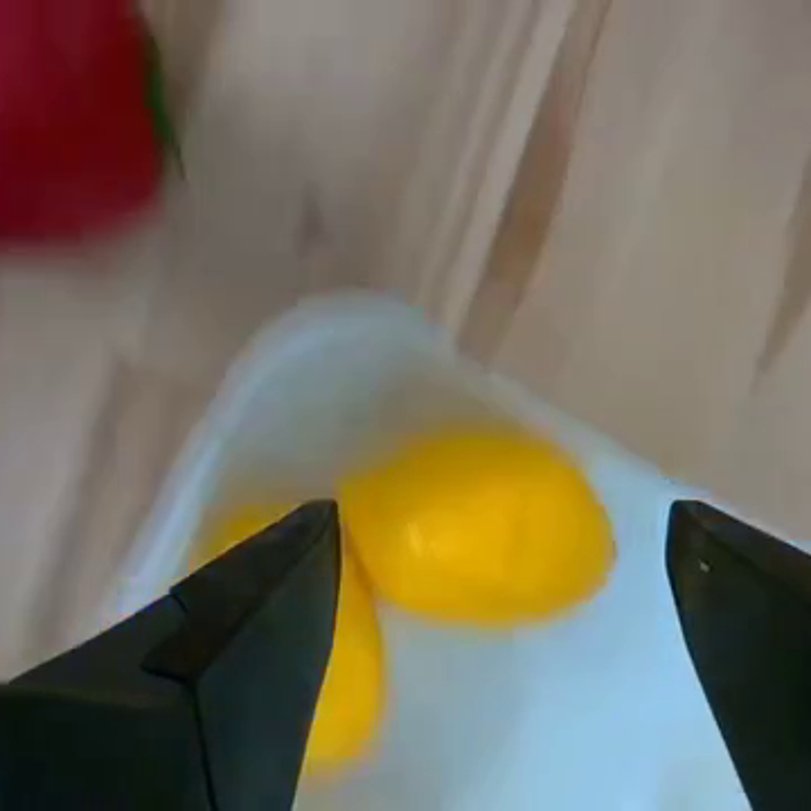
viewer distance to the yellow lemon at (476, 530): 6.7 inches
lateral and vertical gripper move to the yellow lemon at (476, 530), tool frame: left by 0.1 inches / down by 1.1 inches
